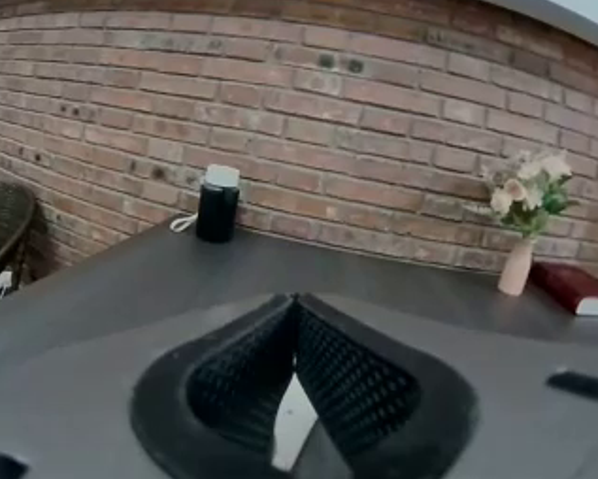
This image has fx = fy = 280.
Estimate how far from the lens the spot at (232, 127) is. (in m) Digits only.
0.642
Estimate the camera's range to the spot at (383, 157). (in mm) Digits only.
635
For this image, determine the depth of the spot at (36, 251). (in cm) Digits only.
83.8
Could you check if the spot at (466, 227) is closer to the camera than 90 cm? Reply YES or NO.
YES
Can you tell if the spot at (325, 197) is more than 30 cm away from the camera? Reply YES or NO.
YES
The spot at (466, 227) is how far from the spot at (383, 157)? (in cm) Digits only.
28.2
